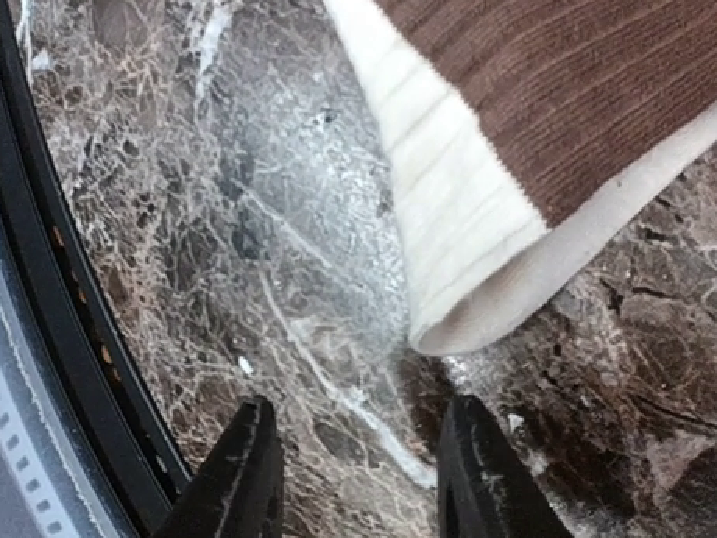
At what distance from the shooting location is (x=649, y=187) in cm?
8.9

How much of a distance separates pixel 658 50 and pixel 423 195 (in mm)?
50

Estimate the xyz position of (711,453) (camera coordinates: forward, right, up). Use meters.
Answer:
(0.092, 0.074, -0.040)

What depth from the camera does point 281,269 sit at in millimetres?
132

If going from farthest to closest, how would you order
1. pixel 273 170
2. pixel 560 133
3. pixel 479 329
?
pixel 273 170
pixel 479 329
pixel 560 133

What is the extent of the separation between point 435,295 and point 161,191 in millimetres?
93

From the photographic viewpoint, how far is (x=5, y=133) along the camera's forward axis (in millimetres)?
187

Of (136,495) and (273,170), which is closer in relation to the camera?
(273,170)

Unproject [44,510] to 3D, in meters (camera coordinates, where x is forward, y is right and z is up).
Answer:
(0.197, -0.141, -0.111)

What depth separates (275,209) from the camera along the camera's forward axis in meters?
0.131

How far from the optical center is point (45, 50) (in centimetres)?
17.1

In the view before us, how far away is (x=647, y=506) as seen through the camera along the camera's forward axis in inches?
3.88

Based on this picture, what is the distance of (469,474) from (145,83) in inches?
5.53

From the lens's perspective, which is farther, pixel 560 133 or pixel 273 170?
pixel 273 170

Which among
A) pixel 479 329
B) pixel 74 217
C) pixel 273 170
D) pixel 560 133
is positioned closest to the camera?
pixel 560 133

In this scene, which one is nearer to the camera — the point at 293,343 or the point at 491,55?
the point at 491,55

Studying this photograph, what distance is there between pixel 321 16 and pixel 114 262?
0.100m

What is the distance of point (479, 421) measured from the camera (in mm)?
70

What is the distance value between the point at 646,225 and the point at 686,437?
4.6 centimetres

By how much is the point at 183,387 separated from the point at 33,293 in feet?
0.287

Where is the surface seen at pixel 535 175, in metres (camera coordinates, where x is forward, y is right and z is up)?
(0.083, 0.029, 0.015)

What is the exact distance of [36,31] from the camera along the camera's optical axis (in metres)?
0.174

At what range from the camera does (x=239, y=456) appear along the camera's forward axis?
0.207ft
